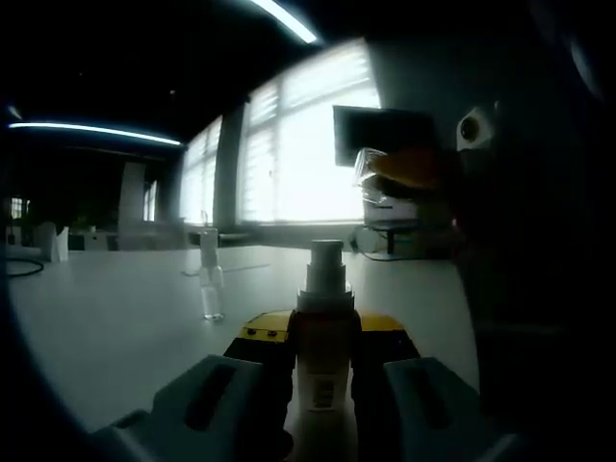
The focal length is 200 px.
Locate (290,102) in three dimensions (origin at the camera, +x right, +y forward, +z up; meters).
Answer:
(-0.264, 1.949, 1.347)

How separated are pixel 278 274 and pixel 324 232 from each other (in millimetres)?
1106

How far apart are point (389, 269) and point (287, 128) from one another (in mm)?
1860

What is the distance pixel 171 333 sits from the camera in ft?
0.558

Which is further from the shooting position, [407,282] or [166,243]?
[166,243]

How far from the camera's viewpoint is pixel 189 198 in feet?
10.687

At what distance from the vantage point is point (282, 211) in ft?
6.378

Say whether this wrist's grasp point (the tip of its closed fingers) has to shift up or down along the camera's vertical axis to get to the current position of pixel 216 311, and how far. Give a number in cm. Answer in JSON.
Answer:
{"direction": "down", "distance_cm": 6.3}

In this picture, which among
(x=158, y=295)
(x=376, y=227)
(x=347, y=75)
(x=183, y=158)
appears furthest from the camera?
(x=183, y=158)

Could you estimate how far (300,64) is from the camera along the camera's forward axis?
189.5 centimetres

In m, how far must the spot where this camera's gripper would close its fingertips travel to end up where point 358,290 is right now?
0.282

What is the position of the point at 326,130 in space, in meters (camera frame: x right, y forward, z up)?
(0.110, 1.676, 0.841)

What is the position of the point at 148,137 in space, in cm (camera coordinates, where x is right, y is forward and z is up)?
(-299.3, 253.8, 160.0)

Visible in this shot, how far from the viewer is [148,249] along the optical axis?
2.855ft

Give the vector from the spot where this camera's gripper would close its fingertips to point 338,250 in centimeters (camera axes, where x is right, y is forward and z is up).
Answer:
(1.4, -2.5, 3.8)

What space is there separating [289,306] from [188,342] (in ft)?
0.556

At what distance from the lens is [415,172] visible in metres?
0.110

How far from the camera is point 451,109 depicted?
935mm

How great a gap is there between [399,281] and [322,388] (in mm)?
384

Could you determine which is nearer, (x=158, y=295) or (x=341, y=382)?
(x=341, y=382)

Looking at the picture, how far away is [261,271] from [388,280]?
0.357 meters

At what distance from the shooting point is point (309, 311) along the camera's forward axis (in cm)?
9.2

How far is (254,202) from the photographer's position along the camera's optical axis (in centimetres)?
219.1

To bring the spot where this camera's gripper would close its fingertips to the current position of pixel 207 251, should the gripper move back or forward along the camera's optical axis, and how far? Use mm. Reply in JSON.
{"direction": "forward", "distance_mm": 115}

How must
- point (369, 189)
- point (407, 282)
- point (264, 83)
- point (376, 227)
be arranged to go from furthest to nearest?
1. point (264, 83)
2. point (376, 227)
3. point (407, 282)
4. point (369, 189)

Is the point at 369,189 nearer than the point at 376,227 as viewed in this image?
Yes

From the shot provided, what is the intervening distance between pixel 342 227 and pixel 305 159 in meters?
0.727
